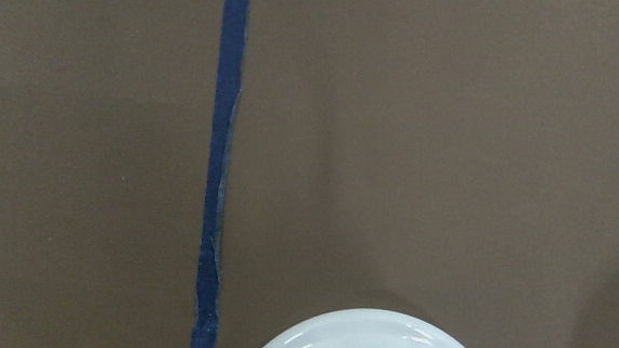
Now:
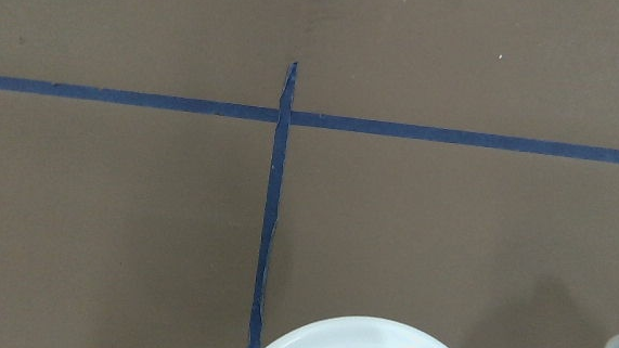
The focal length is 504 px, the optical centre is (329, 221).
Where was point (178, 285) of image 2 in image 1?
[61, 215]
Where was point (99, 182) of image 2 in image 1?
out of view
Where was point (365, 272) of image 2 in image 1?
[406, 185]
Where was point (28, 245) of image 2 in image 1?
out of view
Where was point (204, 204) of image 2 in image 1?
[103, 64]
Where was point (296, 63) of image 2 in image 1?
out of view
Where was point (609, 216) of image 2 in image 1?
out of view
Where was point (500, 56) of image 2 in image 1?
out of view
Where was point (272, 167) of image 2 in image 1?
out of view
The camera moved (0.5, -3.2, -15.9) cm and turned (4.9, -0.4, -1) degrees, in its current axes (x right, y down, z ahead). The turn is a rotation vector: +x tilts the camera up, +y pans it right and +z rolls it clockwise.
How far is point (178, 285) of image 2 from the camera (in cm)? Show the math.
Same point in image 1: (61, 215)
Lens distortion: small
Without the rotation = (61, 215) rotated by (-4.9, 0.4, 1) degrees = (65, 253)
Shift in x = 65 - 178 = -113 px
Pixels from centre = 65 - 329 = -264 px
Depth = (focal length × move right - pixels from centre × move ahead) / shift = (504 × 0.5 - (-264) × (-15.9)) / (-113) = (252 - 4197.6) / (-113) = -3945.6 / (-113) = 34.9 cm
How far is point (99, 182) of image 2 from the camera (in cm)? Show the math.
Same point in image 1: out of view, so can't triangulate
Depth by eye ≈ 35.5 cm
